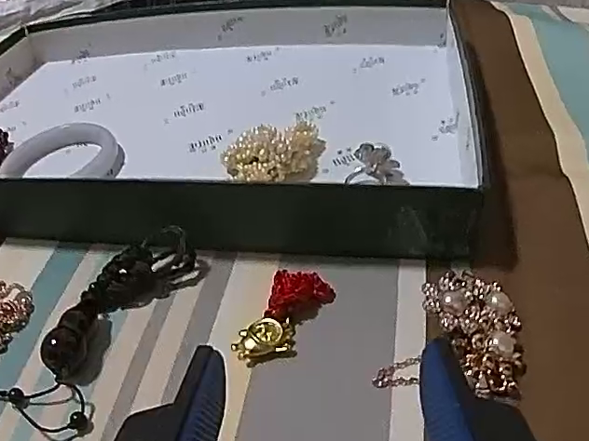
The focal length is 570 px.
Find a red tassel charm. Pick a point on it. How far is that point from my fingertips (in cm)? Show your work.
Where the fingertips would meet: at (322, 378), depth ~ 12.9 cm
Red tassel charm: at (296, 295), depth ~ 19.9 cm
Ahead = object depth - fingertip depth = 19.9 - 12.9 = 7.0 cm
Right of the fingertips ~ -0.9 cm
Down from the fingertips ~ -1.0 cm
Distance = sqrt(ahead**2 + right**2 + down**2) = sqrt(7.0**2 + (-0.9)**2 + (-1.0)**2) = 7.1 cm
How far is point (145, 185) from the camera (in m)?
0.210
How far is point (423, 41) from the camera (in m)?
0.369
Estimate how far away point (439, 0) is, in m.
0.352
